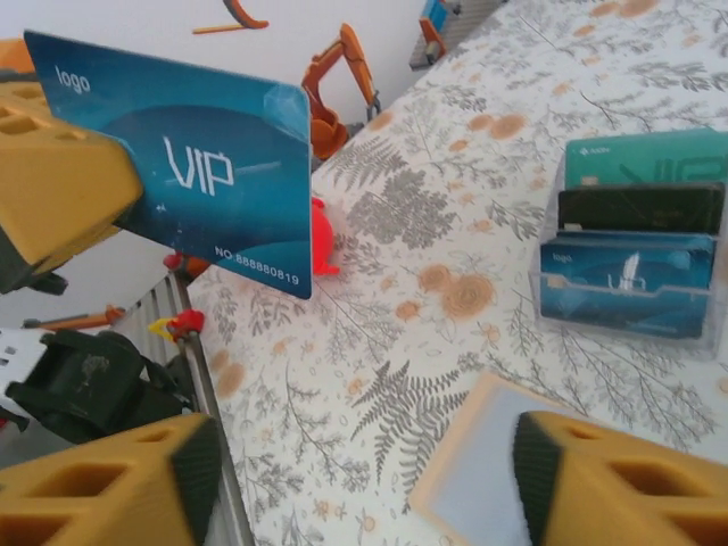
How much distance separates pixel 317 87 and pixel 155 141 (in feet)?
2.07

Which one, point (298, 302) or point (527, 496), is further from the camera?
point (298, 302)

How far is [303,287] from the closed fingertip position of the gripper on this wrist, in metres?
0.04

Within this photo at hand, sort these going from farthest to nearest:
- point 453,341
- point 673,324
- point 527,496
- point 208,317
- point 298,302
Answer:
point 208,317, point 298,302, point 453,341, point 673,324, point 527,496

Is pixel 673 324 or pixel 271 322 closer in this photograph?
pixel 673 324

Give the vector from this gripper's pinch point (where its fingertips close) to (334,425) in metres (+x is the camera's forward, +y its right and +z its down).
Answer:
(0.275, -0.025, 0.093)

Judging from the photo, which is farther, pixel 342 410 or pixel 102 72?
pixel 342 410

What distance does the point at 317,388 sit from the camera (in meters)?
0.40

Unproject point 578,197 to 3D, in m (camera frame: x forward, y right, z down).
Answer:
(0.301, 0.144, -0.050)

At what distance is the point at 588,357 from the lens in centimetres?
29.5

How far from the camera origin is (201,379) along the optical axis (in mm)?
501

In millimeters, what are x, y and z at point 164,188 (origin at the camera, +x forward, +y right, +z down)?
(120, -54, -22)

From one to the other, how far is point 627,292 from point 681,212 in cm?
5.7

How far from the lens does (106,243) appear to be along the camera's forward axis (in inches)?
25.67

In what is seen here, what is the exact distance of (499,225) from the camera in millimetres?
408

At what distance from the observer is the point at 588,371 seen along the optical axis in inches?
11.44

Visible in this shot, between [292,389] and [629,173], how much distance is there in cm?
32.5

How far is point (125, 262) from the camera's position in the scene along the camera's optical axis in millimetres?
677

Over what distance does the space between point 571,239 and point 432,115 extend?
345 mm

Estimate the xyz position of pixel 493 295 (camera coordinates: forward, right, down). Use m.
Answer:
(0.366, 0.104, 0.019)

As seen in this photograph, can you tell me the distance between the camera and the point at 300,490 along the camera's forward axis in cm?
34.9

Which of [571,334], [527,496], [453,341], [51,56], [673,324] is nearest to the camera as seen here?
[527,496]

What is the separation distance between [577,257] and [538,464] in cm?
23.9

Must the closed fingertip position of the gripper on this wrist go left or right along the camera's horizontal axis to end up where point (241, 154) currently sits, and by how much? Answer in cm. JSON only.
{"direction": "left", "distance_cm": 2.9}

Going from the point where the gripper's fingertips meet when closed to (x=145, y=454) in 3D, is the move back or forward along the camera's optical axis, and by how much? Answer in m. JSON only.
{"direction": "back", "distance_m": 0.021}

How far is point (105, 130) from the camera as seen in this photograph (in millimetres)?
118

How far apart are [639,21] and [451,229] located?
314 millimetres
